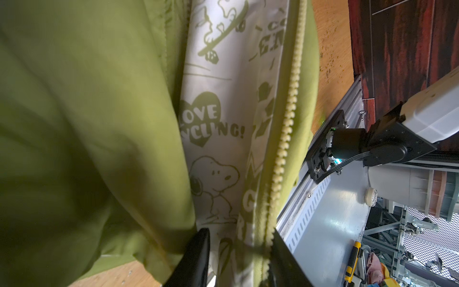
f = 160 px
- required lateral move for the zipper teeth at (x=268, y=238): Right
